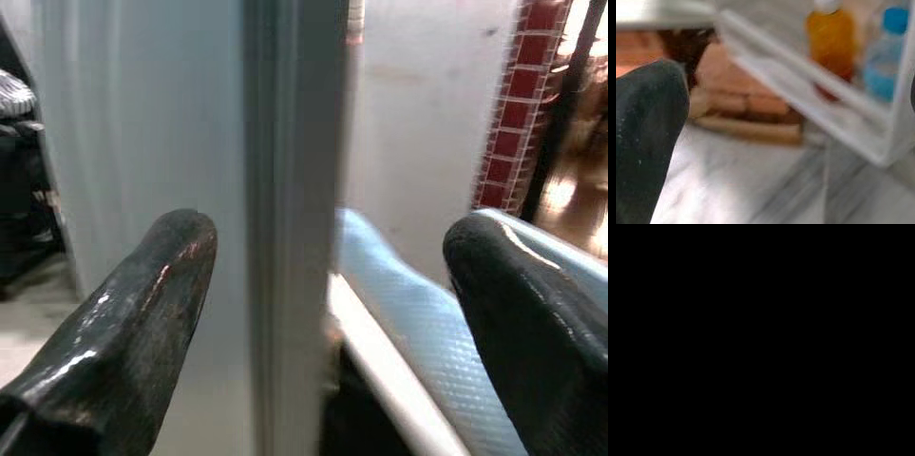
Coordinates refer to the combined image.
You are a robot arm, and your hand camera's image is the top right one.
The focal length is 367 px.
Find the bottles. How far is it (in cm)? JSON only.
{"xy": [832, 36], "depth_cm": 47.3}
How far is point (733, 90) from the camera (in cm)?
81.7
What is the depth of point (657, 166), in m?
0.083
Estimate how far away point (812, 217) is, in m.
0.755
